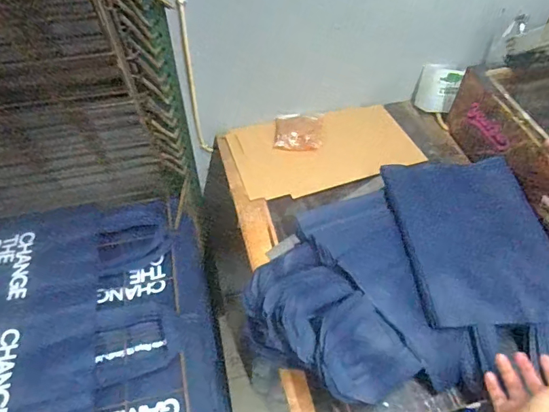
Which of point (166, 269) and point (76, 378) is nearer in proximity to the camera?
point (76, 378)

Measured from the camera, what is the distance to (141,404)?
0.656 m

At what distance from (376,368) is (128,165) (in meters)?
0.576

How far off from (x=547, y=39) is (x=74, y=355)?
3.373ft

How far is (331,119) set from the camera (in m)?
1.023

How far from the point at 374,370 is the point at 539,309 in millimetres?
280

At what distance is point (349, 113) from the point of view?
1032mm

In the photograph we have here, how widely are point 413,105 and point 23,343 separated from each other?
38.22 inches

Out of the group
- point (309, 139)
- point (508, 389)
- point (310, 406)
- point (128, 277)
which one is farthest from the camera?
point (309, 139)

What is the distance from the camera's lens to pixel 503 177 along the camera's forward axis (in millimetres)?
866

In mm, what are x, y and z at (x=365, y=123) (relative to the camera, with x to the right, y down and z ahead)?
(211, -191, 1003)

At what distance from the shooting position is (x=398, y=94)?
45.70 inches

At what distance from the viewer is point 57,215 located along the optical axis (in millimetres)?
880

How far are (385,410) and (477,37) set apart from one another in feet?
2.838

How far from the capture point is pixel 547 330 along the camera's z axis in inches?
25.91

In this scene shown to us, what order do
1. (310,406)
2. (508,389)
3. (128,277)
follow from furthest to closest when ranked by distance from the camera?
(128,277) > (310,406) > (508,389)

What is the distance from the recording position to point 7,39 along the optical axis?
2.012 feet

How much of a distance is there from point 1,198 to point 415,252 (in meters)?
0.766

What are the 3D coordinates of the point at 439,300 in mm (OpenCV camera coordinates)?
(251, 143, 659)

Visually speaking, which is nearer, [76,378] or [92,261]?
[76,378]

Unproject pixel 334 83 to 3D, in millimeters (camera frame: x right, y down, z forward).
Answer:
(165, -336, 1197)

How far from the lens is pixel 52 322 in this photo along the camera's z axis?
29.06 inches

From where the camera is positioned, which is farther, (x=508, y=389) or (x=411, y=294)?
(x=411, y=294)
